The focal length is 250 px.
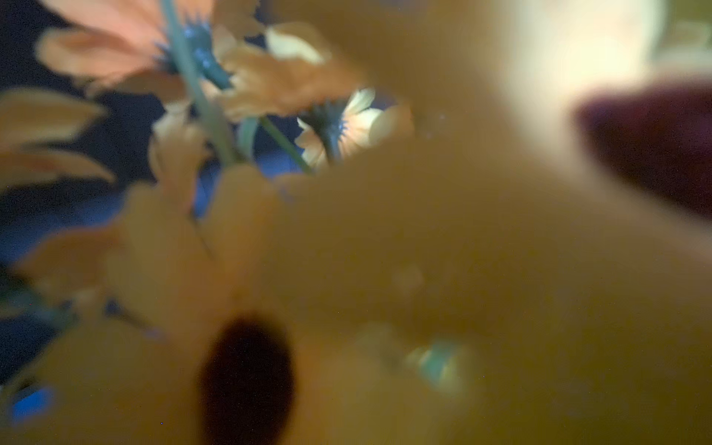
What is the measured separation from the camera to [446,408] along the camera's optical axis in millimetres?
42

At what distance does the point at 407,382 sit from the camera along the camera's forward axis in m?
0.043

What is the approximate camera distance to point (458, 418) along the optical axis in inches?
1.73

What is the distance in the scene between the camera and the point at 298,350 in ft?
0.157

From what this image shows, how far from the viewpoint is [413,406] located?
0.042 metres

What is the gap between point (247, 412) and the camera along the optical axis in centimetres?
4.7

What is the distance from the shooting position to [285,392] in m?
0.048

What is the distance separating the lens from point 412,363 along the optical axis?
4.3cm

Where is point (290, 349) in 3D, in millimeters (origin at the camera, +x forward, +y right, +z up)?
(48, -13, -23)

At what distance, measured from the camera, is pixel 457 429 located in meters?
0.046
